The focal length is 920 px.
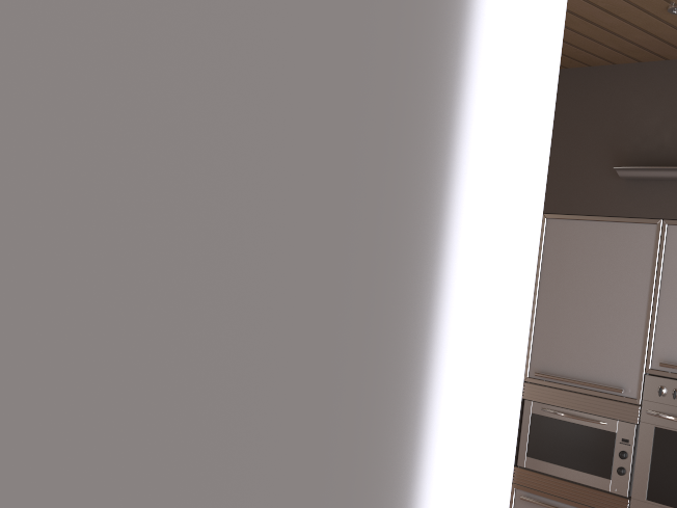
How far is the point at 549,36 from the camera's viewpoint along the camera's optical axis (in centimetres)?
83

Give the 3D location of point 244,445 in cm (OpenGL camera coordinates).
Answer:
(-6, -12, -60)

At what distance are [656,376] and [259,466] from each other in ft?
10.8

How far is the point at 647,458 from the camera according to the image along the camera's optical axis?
3605 millimetres

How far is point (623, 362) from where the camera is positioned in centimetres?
374

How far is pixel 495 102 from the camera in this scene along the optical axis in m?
0.74

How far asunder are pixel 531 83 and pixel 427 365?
0.28 metres

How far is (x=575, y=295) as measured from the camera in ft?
12.9

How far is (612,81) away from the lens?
390 centimetres

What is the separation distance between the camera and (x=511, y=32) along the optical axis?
75cm

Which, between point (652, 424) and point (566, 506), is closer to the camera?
point (652, 424)

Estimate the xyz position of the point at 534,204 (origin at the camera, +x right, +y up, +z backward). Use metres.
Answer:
(0.18, 0.05, -0.84)

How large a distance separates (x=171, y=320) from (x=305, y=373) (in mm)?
113

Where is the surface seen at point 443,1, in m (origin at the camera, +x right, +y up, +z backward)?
(0.08, 0.19, -0.70)

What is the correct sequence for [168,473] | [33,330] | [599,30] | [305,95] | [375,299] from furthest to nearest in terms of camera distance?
[599,30], [375,299], [305,95], [168,473], [33,330]

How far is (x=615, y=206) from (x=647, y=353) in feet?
2.09

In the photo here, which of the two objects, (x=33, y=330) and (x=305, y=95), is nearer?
(x=33, y=330)

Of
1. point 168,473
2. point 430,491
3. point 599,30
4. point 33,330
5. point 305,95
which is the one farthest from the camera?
point 599,30

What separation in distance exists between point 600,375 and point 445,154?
10.9ft

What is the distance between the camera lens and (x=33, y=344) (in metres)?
0.51

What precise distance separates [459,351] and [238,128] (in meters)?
0.27

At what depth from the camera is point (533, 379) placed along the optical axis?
160 inches

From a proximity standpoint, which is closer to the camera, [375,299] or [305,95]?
[305,95]
